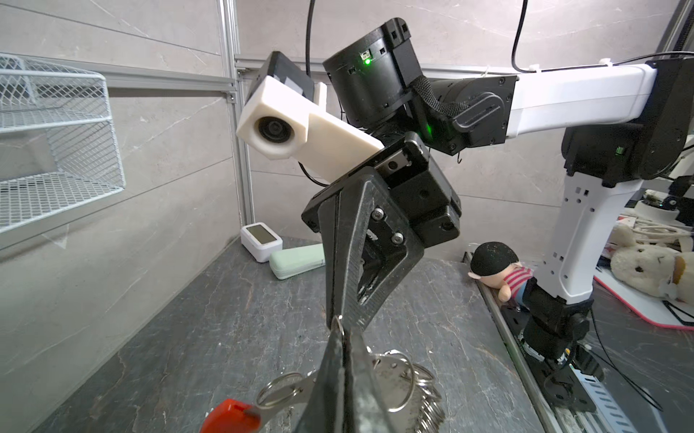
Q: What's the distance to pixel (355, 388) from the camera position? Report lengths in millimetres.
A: Estimated at 65 mm.
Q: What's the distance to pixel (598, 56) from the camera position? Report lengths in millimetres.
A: Estimated at 548 mm.
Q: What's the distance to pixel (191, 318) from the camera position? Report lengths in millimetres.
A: Estimated at 488 mm.
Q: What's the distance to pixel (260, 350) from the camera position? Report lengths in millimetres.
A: Estimated at 441 mm.
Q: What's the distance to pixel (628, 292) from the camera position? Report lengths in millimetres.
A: Estimated at 631 mm.
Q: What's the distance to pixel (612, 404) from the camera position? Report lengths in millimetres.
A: Estimated at 397 mm.
